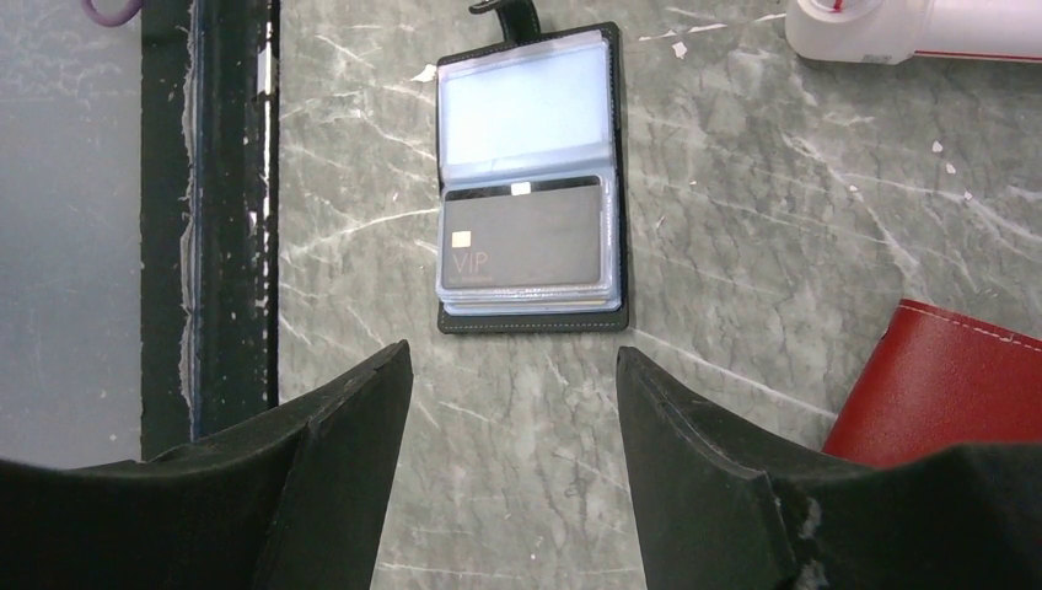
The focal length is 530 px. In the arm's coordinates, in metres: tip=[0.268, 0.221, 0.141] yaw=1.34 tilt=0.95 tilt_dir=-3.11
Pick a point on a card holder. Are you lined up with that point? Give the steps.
Card holder: at (531, 184)
Going straight down, the gripper lands at: (607, 338)
Offset right in the image ≈ -0.036 m
Offset up in the image ≈ 0.078 m
Image right, in the arm's axes = (cos(yaw), sin(yaw)) = (cos(1.34), sin(1.34)) = (0.229, 0.973)
Image up, in the arm's axes = (-sin(yaw), cos(yaw)) = (-0.973, 0.229)
Move = offset right × image right + offset up × image up = -0.036 × (0.229, 0.973) + 0.078 × (-0.973, 0.229) = (-0.084, -0.017) m
Target = tip + move = (0.268, 0.221) + (-0.084, -0.017) = (0.184, 0.204) m
Distance to move = √((-0.084)² + (-0.017)²) = 0.086 m
Lined up (within 0.02 m)? 0.086 ≥ 0.02, so no
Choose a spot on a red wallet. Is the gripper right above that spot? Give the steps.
Red wallet: at (946, 382)
Going straight down, the gripper lands at: (607, 338)
Offset right in the image ≈ 0.138 m
Offset up in the image ≈ -0.014 m
Image right, in the arm's axes = (cos(yaw), sin(yaw)) = (cos(1.34), sin(1.34)) = (0.229, 0.973)
Image up, in the arm's axes = (-sin(yaw), cos(yaw)) = (-0.973, 0.229)
Move = offset right × image right + offset up × image up = 0.138 × (0.229, 0.973) + (-0.014) × (-0.973, 0.229) = (0.045, 0.131) m
Target = tip + move = (0.268, 0.221) + (0.045, 0.131) = (0.313, 0.352) m
Distance to move = √(0.045² + 0.131²) = 0.139 m
Lined up (within 0.02 m)? 0.139 ≥ 0.02, so no
